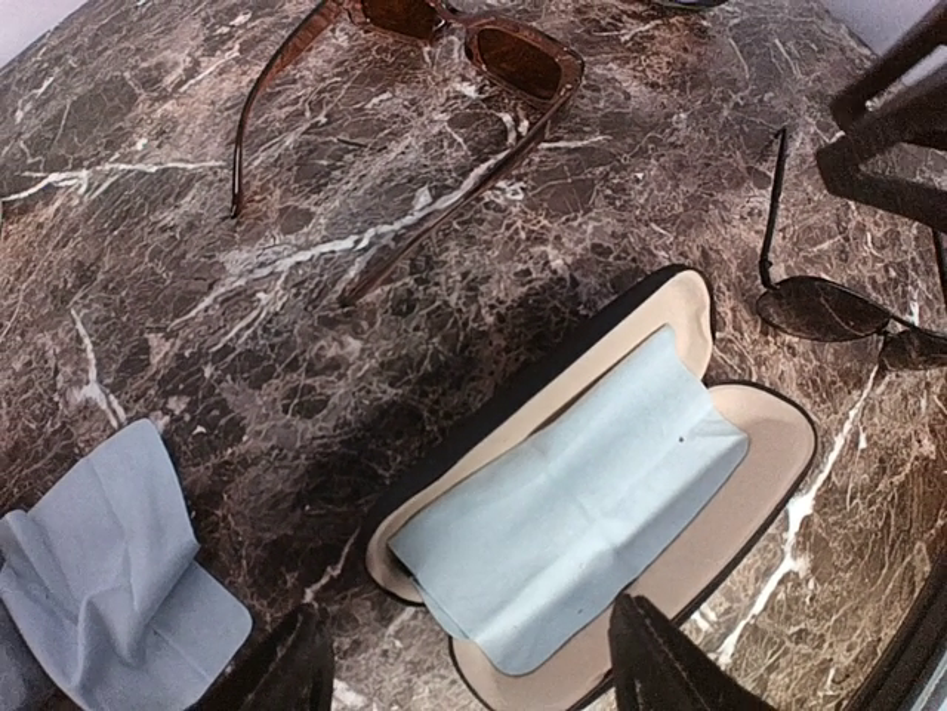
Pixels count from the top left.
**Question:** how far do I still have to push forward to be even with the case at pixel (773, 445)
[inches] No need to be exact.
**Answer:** 3 inches

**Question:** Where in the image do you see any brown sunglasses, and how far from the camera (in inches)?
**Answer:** (505, 52), 9 inches

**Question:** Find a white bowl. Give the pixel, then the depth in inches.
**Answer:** no white bowl in view

